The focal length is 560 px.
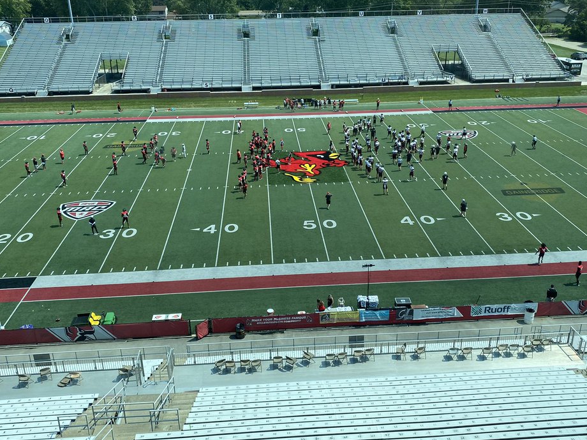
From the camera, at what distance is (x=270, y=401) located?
49.7 ft

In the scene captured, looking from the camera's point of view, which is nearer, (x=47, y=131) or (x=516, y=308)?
(x=516, y=308)

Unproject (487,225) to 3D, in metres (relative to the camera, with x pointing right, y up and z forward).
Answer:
(10.04, -0.27, 28.88)

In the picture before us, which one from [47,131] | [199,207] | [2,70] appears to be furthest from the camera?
[2,70]

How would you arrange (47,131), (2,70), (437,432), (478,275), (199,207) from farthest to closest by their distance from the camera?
(2,70), (47,131), (199,207), (478,275), (437,432)

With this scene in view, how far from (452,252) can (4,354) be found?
1905 centimetres

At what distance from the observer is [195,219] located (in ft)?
99.3

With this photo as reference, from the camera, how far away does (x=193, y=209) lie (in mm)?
31436

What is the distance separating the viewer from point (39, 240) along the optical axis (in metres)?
28.4

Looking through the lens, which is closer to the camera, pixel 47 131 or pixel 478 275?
pixel 478 275

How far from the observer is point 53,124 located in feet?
157

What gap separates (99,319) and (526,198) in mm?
23668

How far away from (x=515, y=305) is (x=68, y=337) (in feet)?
54.7

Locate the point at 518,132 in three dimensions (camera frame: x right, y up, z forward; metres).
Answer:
(17.49, 6.78, 43.24)

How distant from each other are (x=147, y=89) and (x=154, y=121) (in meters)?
12.4

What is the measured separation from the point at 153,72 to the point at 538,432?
188 ft

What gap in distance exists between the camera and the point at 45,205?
3225 cm

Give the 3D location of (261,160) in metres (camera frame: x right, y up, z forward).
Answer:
(-2.13, 3.96, 37.15)

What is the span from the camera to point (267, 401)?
49.7 feet

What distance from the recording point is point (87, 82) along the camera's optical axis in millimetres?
59618

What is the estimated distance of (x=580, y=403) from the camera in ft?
46.5

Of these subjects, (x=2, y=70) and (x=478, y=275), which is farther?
(x=2, y=70)

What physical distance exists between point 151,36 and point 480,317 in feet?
191
